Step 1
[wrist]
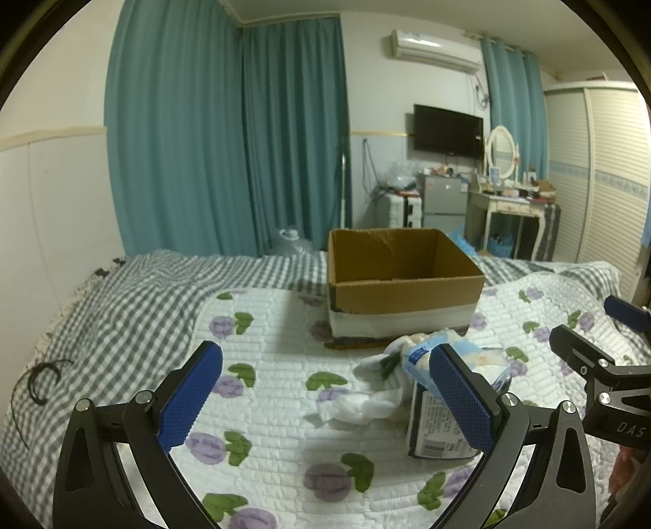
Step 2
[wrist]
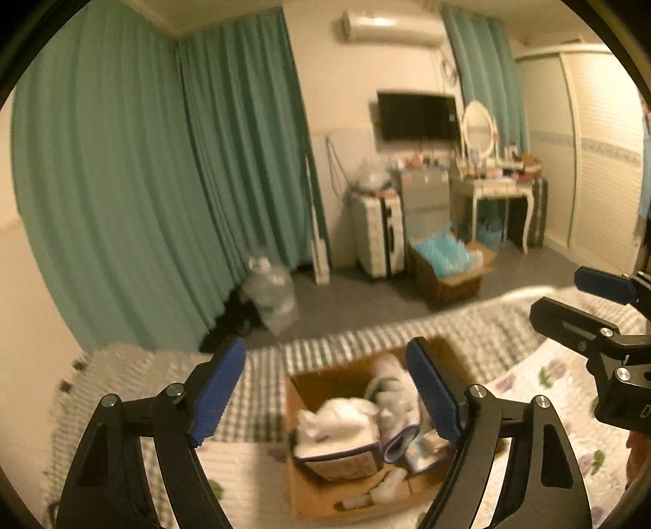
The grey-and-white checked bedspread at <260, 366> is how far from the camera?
42.5 centimeters
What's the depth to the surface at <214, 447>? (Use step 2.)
26.5 centimeters
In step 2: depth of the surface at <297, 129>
169.5 centimeters
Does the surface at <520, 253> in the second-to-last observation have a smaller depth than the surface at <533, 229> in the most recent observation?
nope
